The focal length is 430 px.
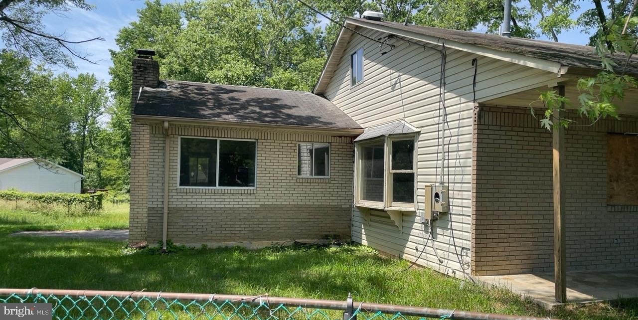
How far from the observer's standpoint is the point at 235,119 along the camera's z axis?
10469 mm

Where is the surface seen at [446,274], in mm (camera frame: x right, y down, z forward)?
(2242, 2006, 7594)

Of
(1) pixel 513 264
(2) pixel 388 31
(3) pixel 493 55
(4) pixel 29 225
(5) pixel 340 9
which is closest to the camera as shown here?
(3) pixel 493 55

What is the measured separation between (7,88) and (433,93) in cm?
1768

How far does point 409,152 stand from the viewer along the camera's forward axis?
891 cm

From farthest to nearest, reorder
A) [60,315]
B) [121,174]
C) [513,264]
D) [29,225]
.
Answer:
[121,174] > [29,225] > [513,264] > [60,315]

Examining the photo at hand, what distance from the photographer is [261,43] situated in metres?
31.2

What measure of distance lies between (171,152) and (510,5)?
9386 millimetres

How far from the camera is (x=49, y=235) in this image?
45.8 ft

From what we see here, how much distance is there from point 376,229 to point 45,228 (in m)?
12.7

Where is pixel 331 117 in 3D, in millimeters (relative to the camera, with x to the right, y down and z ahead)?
(352, -1180, 11992)

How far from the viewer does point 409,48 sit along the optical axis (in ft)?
30.6

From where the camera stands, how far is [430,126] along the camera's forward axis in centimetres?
833

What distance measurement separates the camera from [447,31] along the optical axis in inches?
416

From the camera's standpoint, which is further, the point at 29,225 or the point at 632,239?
the point at 29,225

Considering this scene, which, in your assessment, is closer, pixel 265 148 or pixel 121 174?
pixel 265 148

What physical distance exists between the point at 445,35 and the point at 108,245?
9596 mm

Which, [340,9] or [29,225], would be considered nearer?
[29,225]

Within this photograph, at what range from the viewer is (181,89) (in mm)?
12359

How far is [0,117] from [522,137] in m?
18.7

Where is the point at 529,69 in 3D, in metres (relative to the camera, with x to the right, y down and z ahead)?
(2.91, -1.26, 6.00)

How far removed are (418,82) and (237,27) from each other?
23.5m

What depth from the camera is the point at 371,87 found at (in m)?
11.1
